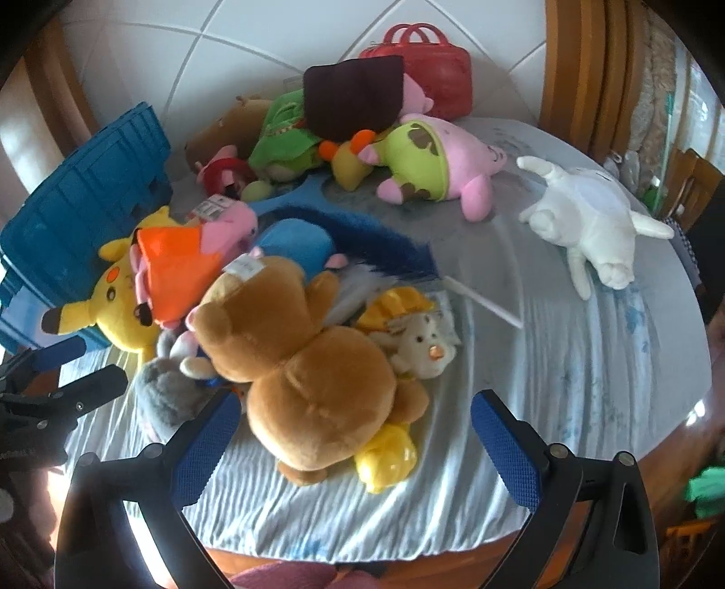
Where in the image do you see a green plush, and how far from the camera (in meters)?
(286, 136), 0.428 meters

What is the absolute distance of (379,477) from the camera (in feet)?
0.624

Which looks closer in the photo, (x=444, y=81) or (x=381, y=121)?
(x=381, y=121)

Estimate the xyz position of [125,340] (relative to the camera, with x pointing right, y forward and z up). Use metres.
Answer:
(-0.313, 0.282, -0.042)

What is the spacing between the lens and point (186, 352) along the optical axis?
263 millimetres

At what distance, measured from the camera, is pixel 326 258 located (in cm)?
31.3

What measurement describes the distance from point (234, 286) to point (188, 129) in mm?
846

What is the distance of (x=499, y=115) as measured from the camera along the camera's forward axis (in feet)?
2.333

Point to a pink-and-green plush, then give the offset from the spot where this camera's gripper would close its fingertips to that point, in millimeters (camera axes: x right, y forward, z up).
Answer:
(435,159), offset (108, 213, 246)

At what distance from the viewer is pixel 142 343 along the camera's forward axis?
0.299 m

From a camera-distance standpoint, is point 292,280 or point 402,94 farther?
point 402,94

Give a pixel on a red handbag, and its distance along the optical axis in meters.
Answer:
(435, 73), 0.485 meters

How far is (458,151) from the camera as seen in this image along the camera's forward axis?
337 millimetres

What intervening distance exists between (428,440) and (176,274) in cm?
31.1

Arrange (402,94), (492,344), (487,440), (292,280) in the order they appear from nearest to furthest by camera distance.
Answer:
(487,440), (292,280), (492,344), (402,94)

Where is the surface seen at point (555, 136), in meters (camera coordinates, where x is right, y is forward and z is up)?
(0.699, 0.664, 0.611)

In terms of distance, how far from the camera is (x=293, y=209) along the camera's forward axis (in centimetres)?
39.8

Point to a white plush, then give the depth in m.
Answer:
[589,227], 0.255 m

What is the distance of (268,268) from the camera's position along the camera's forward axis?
0.617ft

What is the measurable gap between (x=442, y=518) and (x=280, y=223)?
0.351 meters

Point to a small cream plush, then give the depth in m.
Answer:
[426,349], 0.230 m

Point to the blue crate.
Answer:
(86, 213)

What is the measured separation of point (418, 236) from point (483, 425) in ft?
1.062
